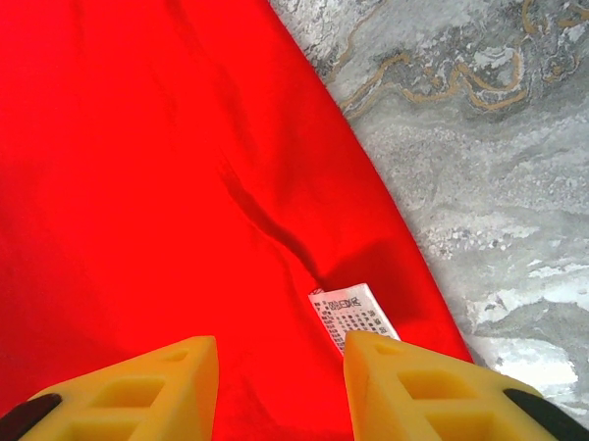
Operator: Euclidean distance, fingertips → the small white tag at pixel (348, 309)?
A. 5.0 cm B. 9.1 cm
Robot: A
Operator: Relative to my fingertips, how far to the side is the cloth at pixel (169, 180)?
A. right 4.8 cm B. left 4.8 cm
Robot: B
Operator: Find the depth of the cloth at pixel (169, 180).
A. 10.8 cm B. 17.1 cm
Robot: B
